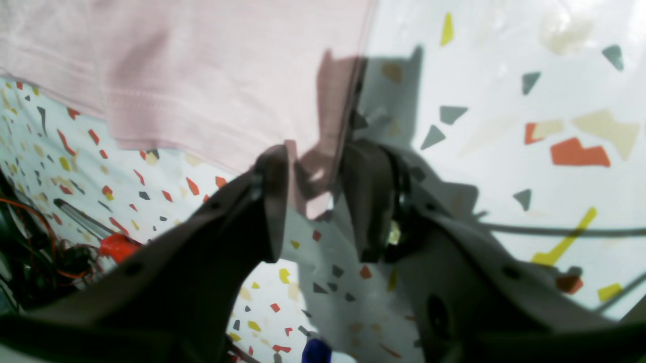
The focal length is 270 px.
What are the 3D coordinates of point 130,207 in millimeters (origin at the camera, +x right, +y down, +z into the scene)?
(-144, 17, 198)

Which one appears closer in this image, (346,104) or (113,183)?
(346,104)

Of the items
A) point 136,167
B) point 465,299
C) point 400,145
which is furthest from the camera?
point 136,167

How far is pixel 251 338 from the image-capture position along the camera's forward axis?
214 mm

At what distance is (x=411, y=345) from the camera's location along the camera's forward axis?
0.455 ft

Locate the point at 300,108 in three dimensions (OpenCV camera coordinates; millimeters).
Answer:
(-11, -29, 103)

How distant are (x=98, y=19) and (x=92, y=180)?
127 mm

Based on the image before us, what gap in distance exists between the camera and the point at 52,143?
20.2 centimetres

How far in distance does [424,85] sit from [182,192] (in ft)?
0.47

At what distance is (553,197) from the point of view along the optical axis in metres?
0.08

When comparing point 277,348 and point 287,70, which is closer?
point 287,70

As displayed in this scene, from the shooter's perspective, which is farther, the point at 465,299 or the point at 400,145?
the point at 400,145

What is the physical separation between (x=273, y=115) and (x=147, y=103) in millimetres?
77

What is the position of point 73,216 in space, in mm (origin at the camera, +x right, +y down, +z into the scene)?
(-235, 30, 249)

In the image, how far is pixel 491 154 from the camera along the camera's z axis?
0.272 ft

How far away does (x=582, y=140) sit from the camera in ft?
0.24

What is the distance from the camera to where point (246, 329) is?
210 millimetres

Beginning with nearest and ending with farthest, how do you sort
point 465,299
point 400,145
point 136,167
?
point 465,299 < point 400,145 < point 136,167

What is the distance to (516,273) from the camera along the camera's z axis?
0.200 feet

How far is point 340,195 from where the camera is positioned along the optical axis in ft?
0.38

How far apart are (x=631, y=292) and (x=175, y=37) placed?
0.605ft

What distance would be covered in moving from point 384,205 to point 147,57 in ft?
0.41

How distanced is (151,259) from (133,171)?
0.464 feet
